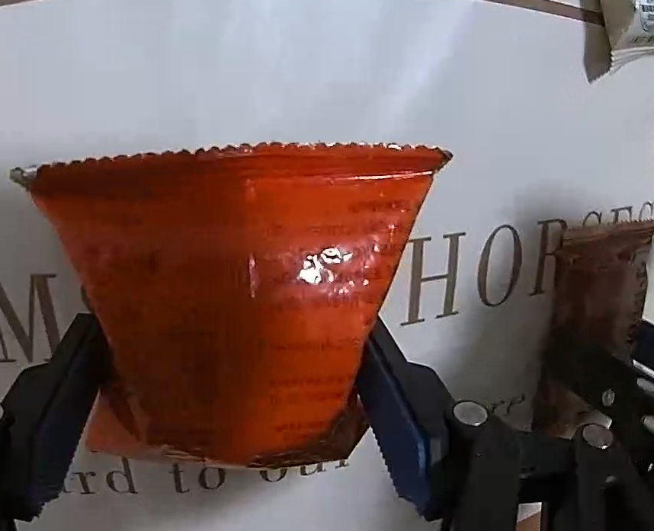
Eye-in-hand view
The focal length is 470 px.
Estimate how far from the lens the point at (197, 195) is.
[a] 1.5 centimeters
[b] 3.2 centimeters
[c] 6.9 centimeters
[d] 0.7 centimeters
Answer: c
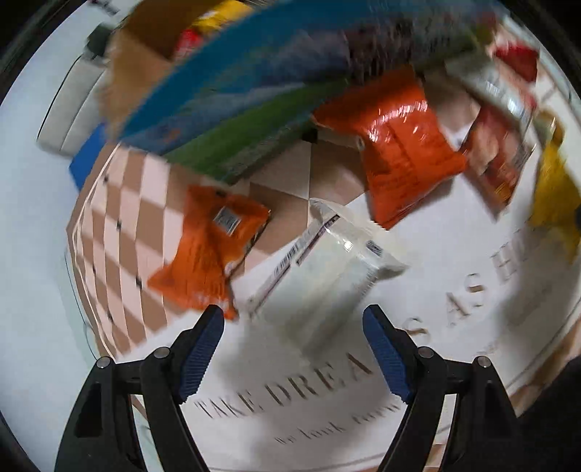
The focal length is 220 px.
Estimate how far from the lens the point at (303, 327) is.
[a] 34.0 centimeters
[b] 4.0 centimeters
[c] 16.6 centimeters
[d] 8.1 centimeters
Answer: c
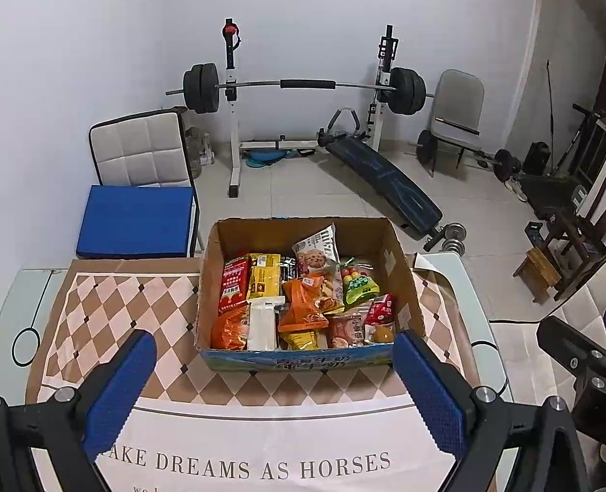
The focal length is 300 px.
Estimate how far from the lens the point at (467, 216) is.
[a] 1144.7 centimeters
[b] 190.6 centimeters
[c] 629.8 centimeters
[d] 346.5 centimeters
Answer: b
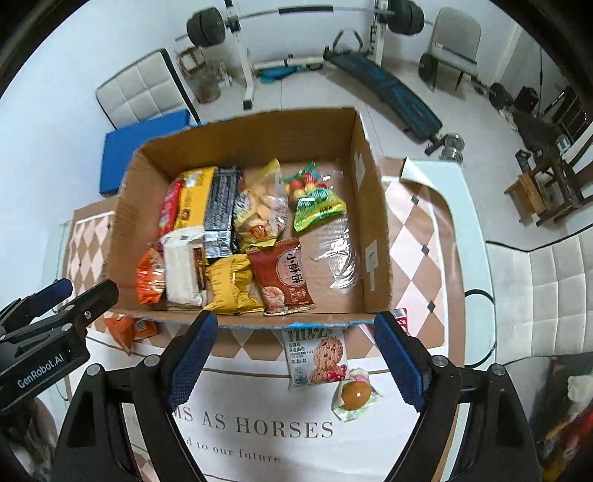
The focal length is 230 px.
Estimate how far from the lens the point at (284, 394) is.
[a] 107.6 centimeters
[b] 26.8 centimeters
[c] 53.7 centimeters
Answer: b
